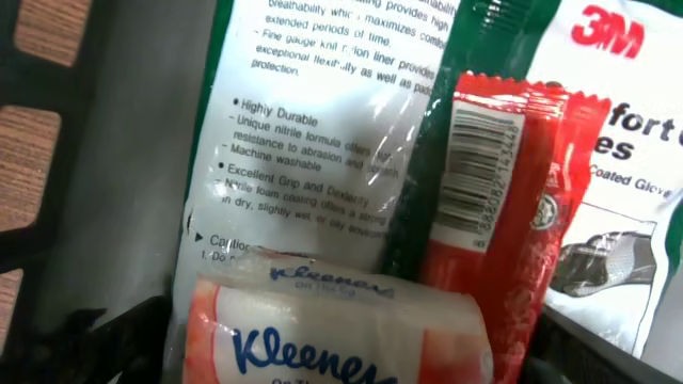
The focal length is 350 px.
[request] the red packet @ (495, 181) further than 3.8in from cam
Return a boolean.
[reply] false
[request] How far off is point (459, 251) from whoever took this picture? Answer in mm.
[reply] 70mm
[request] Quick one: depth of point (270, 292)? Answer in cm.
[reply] 6.0cm
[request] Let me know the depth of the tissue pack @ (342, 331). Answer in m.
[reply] 0.057m
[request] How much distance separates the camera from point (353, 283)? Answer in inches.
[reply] 2.6in
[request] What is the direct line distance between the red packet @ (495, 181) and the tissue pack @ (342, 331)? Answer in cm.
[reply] 4.1cm
